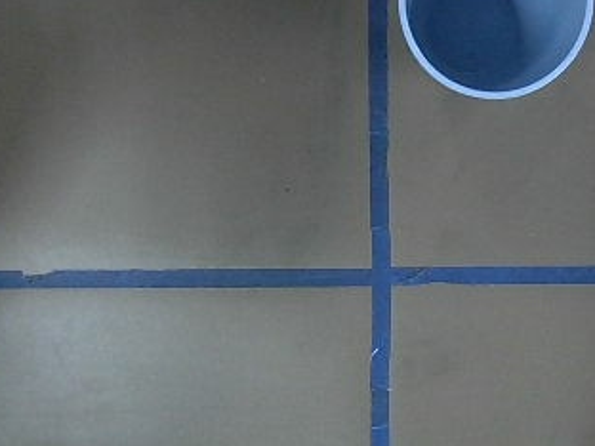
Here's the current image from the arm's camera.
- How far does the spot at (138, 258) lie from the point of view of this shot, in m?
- 0.486 m.
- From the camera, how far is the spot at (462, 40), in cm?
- 45.5 cm.
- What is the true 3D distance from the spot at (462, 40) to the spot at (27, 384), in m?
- 0.297 m.
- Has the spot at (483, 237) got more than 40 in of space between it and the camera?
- Nope.
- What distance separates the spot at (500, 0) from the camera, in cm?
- 44.9 cm.
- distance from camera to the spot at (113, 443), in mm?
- 500 mm.
